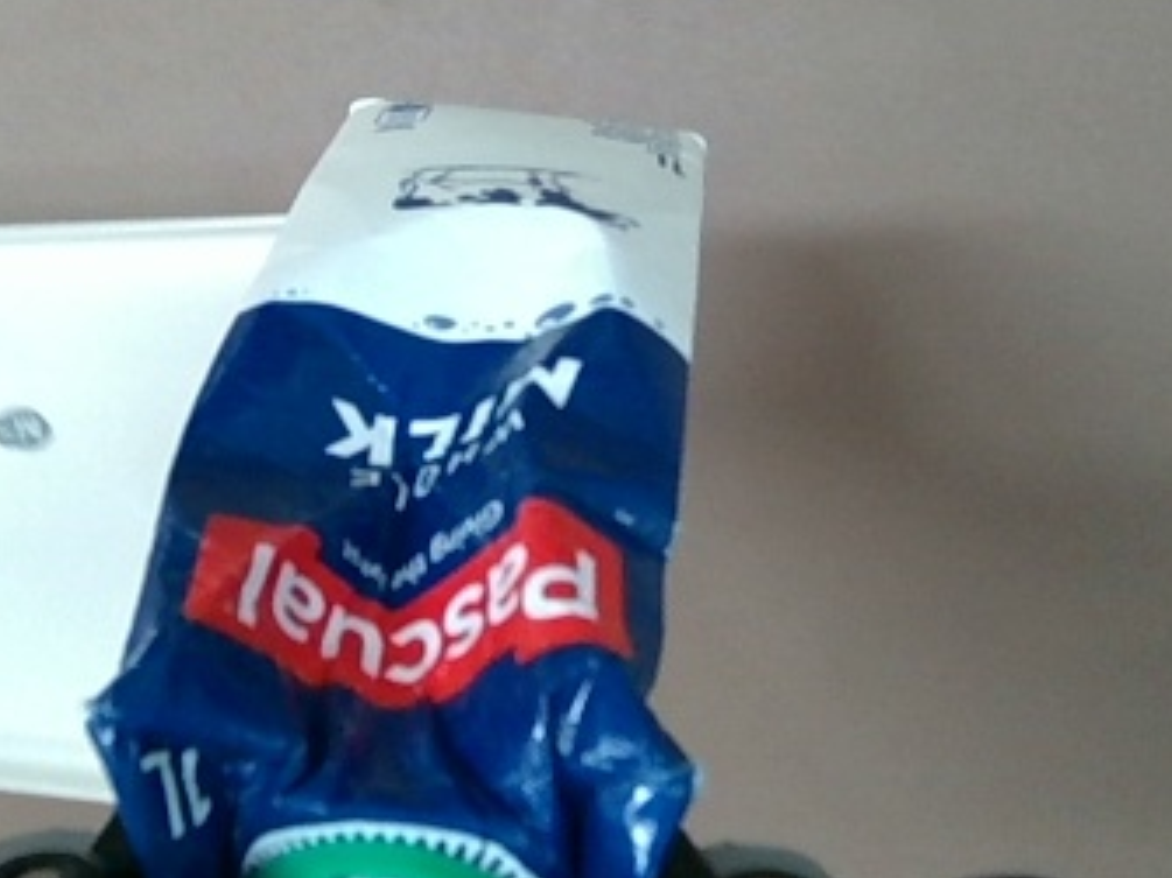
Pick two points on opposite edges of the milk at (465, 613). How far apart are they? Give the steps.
Actual span ≈ 5.2 cm
Endpoints: (136, 608), (664, 617)
Span in the image = √((664 - 136)² + (617 - 608)²) = 528 px
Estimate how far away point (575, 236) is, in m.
0.191
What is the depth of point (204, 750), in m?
0.123
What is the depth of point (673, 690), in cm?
46.0
